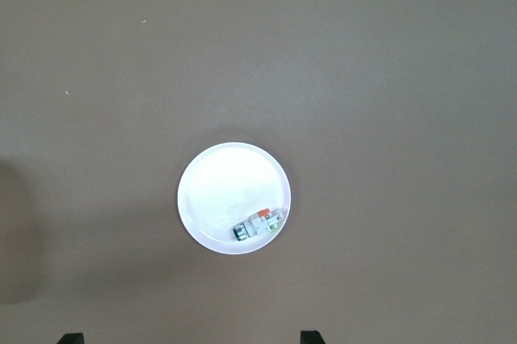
Operator: How far away from the fingertips is the white plate at (215, 190)?
(1) 44.8 centimeters (2) 24.4 centimeters
Robot: (1)
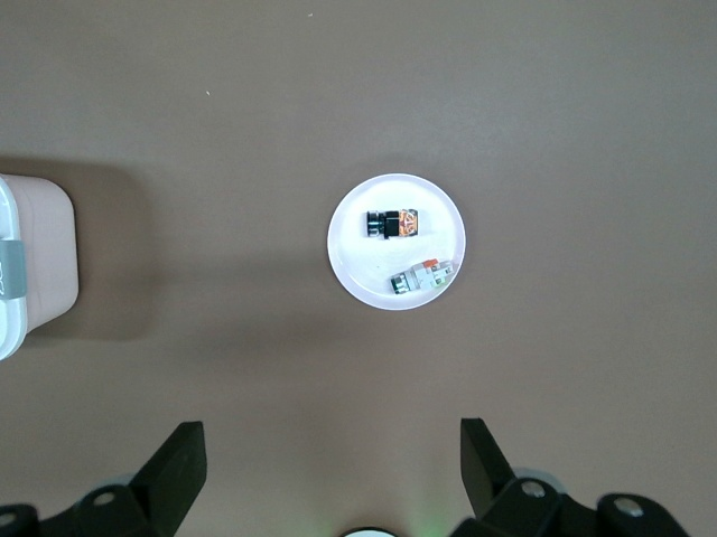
Operator: How far away from the fingertips is the white plate at (370, 269)?
(1) 63.8 centimeters (2) 44.3 centimeters
Robot: (2)
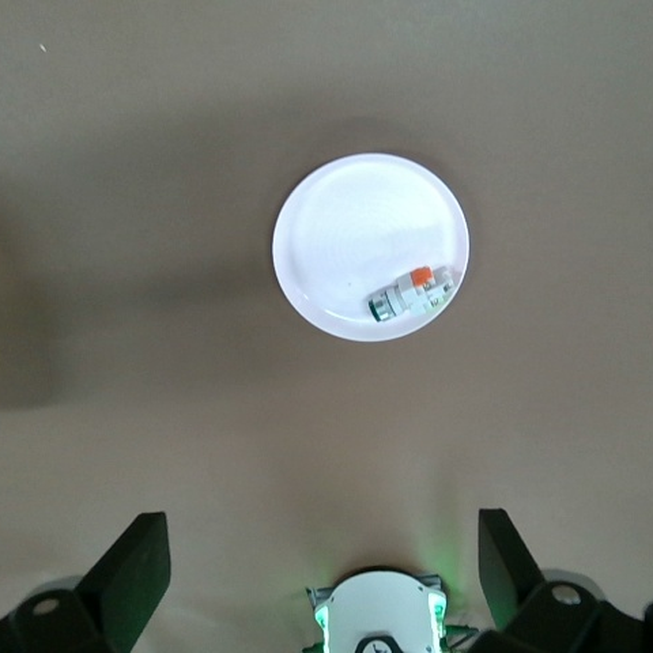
Operator: How far away from the fingertips is the plate at (342, 238)?
(1) 8.2 centimeters (2) 22.3 centimeters (3) 36.6 centimeters (4) 13.5 centimeters
Robot: (3)
